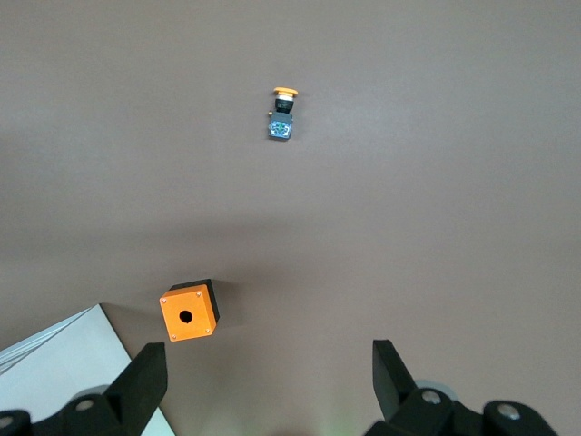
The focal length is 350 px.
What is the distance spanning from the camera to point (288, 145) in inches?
23.20

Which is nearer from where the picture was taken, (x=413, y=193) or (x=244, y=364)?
(x=413, y=193)

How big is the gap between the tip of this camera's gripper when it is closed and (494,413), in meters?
0.095

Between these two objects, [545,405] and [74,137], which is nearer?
[74,137]

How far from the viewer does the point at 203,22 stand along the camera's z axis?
0.558 metres

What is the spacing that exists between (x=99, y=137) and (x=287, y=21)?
0.366 meters

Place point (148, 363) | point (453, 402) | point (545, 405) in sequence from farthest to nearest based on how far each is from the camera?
point (545, 405) → point (148, 363) → point (453, 402)

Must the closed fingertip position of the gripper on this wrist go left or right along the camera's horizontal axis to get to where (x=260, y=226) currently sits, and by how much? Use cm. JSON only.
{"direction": "left", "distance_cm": 4.4}

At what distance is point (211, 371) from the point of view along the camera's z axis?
25.99 inches

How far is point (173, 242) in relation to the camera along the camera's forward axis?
24.38 inches

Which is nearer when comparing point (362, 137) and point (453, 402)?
point (453, 402)

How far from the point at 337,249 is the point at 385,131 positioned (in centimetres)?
21.6

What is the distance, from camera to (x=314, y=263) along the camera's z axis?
62.3 cm

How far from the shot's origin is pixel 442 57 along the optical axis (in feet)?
1.846

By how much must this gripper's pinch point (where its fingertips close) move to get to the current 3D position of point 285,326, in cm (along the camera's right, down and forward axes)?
(-0.2, 13.6, 47.9)

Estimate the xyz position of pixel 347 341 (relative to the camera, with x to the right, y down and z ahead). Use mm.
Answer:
(101, 226, 647)

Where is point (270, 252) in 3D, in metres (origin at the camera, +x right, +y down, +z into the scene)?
(-0.040, 0.059, 0.620)

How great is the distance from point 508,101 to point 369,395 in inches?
22.70

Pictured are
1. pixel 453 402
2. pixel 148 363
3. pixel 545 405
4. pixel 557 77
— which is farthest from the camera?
pixel 545 405

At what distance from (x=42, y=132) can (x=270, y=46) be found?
1.352 ft

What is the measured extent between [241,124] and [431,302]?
45.8cm

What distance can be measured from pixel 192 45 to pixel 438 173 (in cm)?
45.8

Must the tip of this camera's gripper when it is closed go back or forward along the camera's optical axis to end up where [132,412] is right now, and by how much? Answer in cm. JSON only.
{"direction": "back", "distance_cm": 4.4}

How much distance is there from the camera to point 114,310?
641 millimetres

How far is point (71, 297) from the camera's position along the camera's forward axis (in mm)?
637

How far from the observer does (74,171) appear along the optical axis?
0.600 meters

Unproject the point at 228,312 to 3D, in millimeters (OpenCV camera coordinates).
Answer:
(-117, 170, 640)
